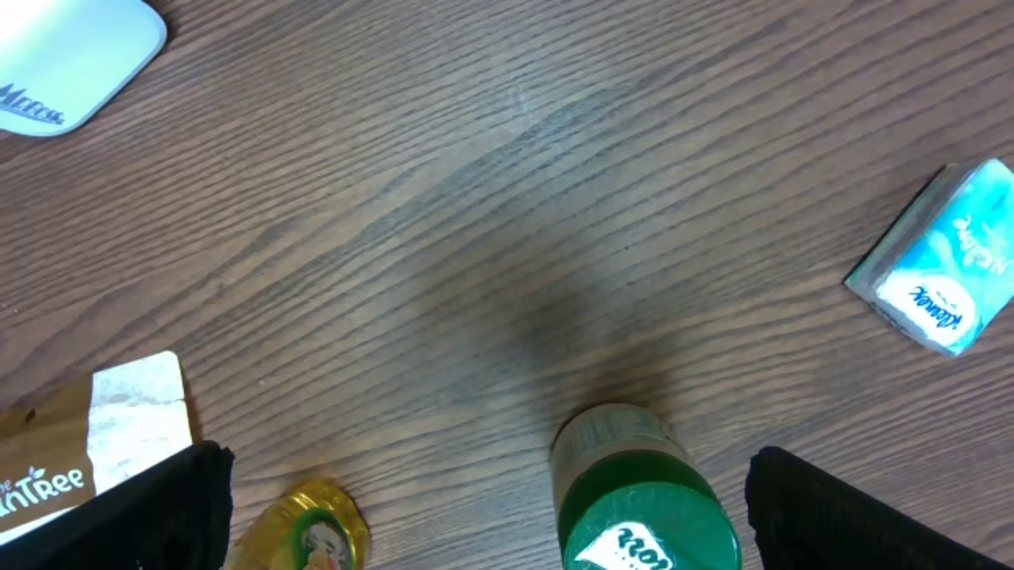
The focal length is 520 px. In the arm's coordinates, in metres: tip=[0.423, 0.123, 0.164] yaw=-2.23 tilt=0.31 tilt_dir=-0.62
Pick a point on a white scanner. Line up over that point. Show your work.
White scanner: at (73, 56)
Where the gripper would land: (507, 311)
Offset right in the picture ≈ -0.191 m
Offset up in the picture ≈ 0.118 m
Picture right, in the arm's axes = (cos(yaw), sin(yaw)) = (cos(-2.23), sin(-2.23)) = (-0.612, -0.790)
Picture up, in the arm's axes = (-sin(yaw), cos(yaw)) = (0.790, -0.612)
Move = offset right × picture right + offset up × picture up = -0.191 × (-0.612, -0.790) + 0.118 × (0.790, -0.612) = (0.210, 0.079) m
Target = tip + move = (0.423, 0.123) + (0.210, 0.079) = (0.633, 0.202) m
Length of the move = √(0.210² + 0.079²) = 0.224 m
Lined up already (within 0.02 m)? 0.224 ≥ 0.02, so no
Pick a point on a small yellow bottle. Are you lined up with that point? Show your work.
Small yellow bottle: at (303, 534)
Where the gripper would land: (507, 311)
Offset right in the picture ≈ -0.093 m
Offset up in the picture ≈ -0.099 m
Picture right, in the arm's axes = (cos(yaw), sin(yaw)) = (cos(-2.23), sin(-2.23)) = (-0.612, -0.790)
Picture up, in the arm's axes = (-sin(yaw), cos(yaw)) = (0.790, -0.612)
Move = offset right × picture right + offset up × picture up = -0.093 × (-0.612, -0.790) + (-0.099) × (0.790, -0.612) = (-0.021, 0.134) m
Target = tip + move = (0.423, 0.123) + (-0.021, 0.134) = (0.402, 0.257) m
Length of the move = √((-0.021)² + 0.134²) = 0.136 m
Lined up (within 0.02 m)? 0.136 ≥ 0.02, so no
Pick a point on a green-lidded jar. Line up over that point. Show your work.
Green-lidded jar: at (642, 499)
Where the gripper would land: (507, 311)
Offset right in the picture ≈ 0.049 m
Offset up in the picture ≈ -0.052 m
Picture right, in the arm's axes = (cos(yaw), sin(yaw)) = (cos(-2.23), sin(-2.23)) = (-0.612, -0.790)
Picture up, in the arm's axes = (-sin(yaw), cos(yaw)) = (0.790, -0.612)
Move = offset right × picture right + offset up × picture up = 0.049 × (-0.612, -0.790) + (-0.052) × (0.790, -0.612) = (-0.071, -0.007) m
Target = tip + move = (0.423, 0.123) + (-0.071, -0.007) = (0.352, 0.116) m
Length of the move = √((-0.071)² + (-0.007)²) = 0.071 m
Lined up already (within 0.02 m)? 0.071 ≥ 0.02, so no
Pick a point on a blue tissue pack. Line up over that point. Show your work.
Blue tissue pack: at (943, 277)
Where the gripper would land: (507, 311)
Offset right in the picture ≈ 0.192 m
Offset up in the picture ≈ 0.023 m
Picture right, in the arm's axes = (cos(yaw), sin(yaw)) = (cos(-2.23), sin(-2.23)) = (-0.612, -0.790)
Picture up, in the arm's axes = (-sin(yaw), cos(yaw)) = (0.790, -0.612)
Move = offset right × picture right + offset up × picture up = 0.192 × (-0.612, -0.790) + 0.023 × (0.790, -0.612) = (-0.099, -0.166) m
Target = tip + move = (0.423, 0.123) + (-0.099, -0.166) = (0.324, -0.043) m
Length of the move = √((-0.099)² + (-0.166)²) = 0.193 m
Lined up already (within 0.02 m)? 0.193 ≥ 0.02, so no
